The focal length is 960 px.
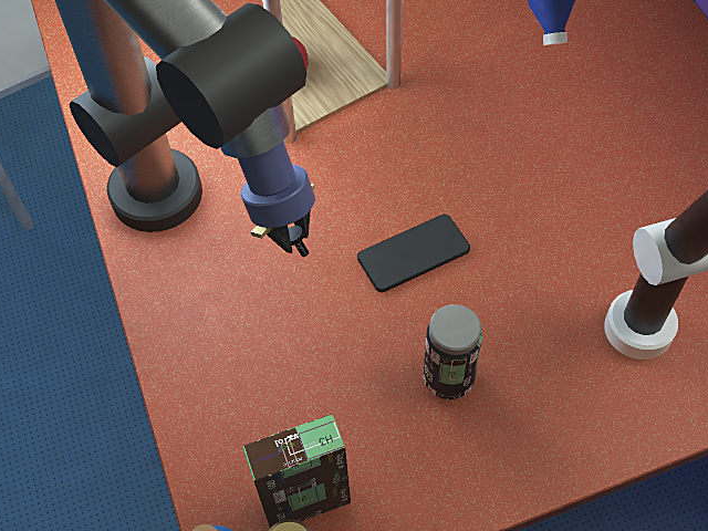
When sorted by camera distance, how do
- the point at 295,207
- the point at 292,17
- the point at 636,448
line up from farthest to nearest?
the point at 292,17, the point at 636,448, the point at 295,207

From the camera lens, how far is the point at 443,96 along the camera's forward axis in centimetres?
144.9

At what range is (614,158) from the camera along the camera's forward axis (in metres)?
1.378

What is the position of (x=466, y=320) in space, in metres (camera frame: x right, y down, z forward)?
(0.128, 0.062, 1.090)

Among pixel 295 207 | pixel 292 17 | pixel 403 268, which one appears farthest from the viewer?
pixel 292 17

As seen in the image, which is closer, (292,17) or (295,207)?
(295,207)

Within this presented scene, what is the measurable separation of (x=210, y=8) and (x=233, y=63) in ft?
0.230

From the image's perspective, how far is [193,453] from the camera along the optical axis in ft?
3.801

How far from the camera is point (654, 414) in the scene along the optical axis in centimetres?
116.7

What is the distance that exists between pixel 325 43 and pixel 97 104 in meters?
0.463

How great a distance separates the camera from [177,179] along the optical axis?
1.326 metres

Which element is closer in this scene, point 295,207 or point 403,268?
point 295,207

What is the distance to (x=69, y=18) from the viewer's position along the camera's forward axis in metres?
1.032

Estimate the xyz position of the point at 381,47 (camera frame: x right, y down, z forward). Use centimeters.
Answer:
(4.3, -34.5, 150.8)

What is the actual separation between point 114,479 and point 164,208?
930mm

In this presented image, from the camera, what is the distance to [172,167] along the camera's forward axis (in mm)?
1294

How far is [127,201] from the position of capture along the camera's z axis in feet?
4.323

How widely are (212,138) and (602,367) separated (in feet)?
1.928

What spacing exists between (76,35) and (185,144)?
14.66 inches

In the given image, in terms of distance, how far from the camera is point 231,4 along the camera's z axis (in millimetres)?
1567

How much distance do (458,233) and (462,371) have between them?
0.834ft

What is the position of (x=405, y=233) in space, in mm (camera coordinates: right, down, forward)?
(71, -43, 1309)
